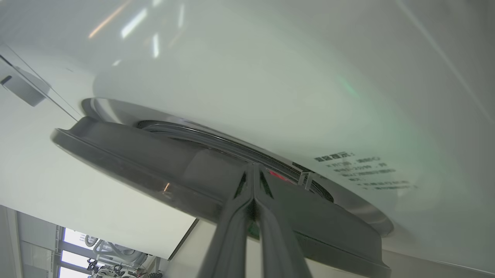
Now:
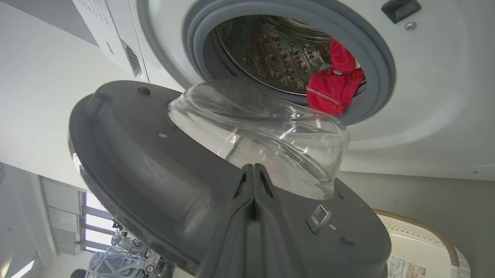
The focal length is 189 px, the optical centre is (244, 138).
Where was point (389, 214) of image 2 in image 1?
out of view
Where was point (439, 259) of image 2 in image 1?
out of view
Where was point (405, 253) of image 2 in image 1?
out of view
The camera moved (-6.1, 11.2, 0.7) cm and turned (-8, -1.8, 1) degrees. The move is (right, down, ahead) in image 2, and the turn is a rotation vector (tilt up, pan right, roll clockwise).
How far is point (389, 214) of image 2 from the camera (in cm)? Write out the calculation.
Same point in image 1: out of view, so can't triangulate
Depth by eye ~ 39.8 cm
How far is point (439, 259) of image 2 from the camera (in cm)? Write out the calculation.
Same point in image 1: out of view, so can't triangulate
Depth by eye ~ 37.5 cm
